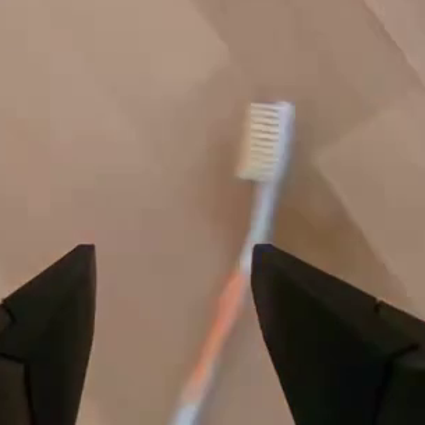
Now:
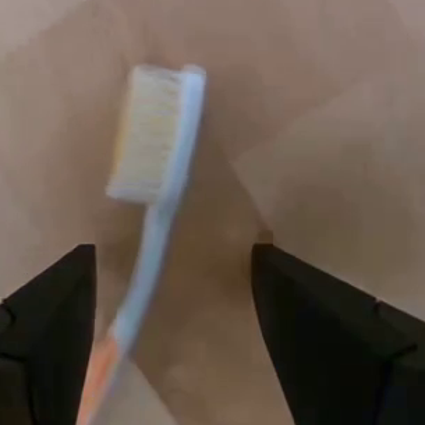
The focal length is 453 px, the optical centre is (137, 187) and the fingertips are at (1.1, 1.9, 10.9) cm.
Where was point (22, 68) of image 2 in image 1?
[182, 106]
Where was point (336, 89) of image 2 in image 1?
[375, 111]
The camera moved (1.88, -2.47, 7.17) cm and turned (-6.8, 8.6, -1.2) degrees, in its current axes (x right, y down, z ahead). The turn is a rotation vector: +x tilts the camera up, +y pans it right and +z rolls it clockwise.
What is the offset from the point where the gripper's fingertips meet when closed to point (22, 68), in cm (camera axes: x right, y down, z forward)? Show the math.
Same point in image 1: (182, 106)
Lens distortion: small
Corrected for the turn = (182, 106) rotated by (6.8, -8.6, 1.2) degrees = (116, 50)
Disparity in x = 116 - 22 = 94 px
Pixels from centre = 116 - 137 = -21 px
Depth = (focal length × move right - pixels from centre × move ahead) / disparity = (453 × 1.88 - (-21) × 7.17) / 94 = (851.64 - (-150.57)) / 94 = 1002.21 / 94 = 10.7 cm
Right of the camera = (x - centre x) × depth / focal length = (22 - 137) × 10.7 / 453 = -2.7 cm
Down from the camera = (y - centre y) × depth / focal length = (68 - 187) × 10.7 / 453 = -2.8 cm
Offset = (right, down, depth) - fingertips = (-2.7, -2.8, 10.7) - (1.1, 1.9, 10.9) = (-3.8, -4.7, -0.2) cm
Between the fingers? no
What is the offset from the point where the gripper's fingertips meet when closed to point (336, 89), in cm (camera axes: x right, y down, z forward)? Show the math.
Same point in image 1: (375, 111)
Lens distortion: small
Corrected for the turn = (375, 111) rotated by (6.8, -8.6, 1.2) degrees = (301, 65)
Disparity in x = 301 - 336 = -35 px
Pixels from centre = 301 - 137 = 164 px
Depth = (focal length × move right - pixels from centre × move ahead) / disparity = (453 × 1.88 - 164 × 7.17) / (-35) = (851.64 - 1175.88) / (-35) = -324.24 / (-35) = 9.3 cm
Right of the camera = (x - centre x) × depth / focal length = (336 - 137) × 9.3 / 453 = 4.1 cm
Down from the camera = (y - centre y) × depth / focal length = (89 - 187) × 9.3 / 453 = -2.0 cm
Offset = (right, down, depth) - fingertips = (4.1, -2.0, 9.3) - (1.1, 1.9, 10.9) = (3.0, -3.9, -1.6) cm
Between the fingers? no
